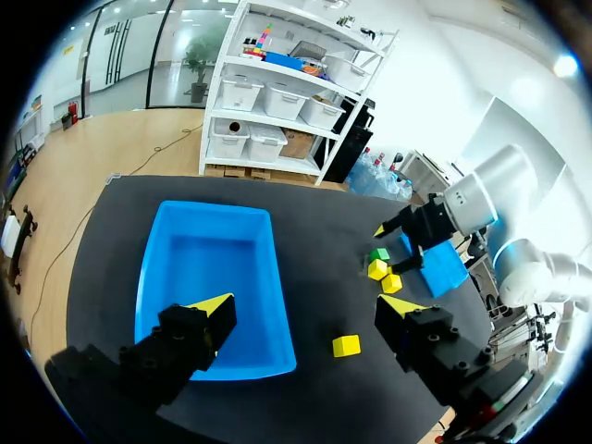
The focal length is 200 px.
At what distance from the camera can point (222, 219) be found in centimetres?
27.7

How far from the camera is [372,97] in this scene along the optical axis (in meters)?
1.89

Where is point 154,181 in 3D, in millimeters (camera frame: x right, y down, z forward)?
(-318, -94, 315)

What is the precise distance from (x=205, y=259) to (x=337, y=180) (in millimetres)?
1939

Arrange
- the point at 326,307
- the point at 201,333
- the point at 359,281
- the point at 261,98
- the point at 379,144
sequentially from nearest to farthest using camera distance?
1. the point at 201,333
2. the point at 326,307
3. the point at 359,281
4. the point at 261,98
5. the point at 379,144

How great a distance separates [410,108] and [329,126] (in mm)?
1633

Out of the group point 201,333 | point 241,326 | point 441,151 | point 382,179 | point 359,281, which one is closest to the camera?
point 201,333

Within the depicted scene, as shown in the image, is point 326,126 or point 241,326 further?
point 326,126

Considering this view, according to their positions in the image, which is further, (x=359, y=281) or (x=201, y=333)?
(x=359, y=281)

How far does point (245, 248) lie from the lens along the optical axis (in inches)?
12.39

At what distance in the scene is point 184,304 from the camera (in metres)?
0.21

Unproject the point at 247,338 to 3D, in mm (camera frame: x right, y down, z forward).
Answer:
(-77, 150, 223)

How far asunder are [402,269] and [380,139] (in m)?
2.58

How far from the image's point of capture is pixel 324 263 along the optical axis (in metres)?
0.36

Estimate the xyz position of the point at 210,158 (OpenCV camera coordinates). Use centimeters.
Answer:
(-74.4, -53.2, 134.1)

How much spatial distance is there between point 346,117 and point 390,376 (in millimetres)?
1768

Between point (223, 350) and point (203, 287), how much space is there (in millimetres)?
94

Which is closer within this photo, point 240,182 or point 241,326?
point 241,326

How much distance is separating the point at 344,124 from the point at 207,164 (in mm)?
1229

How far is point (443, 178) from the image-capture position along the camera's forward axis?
225.5 centimetres

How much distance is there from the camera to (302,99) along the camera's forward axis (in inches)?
47.49

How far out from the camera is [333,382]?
0.22 metres

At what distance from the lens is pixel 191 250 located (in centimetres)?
27.0
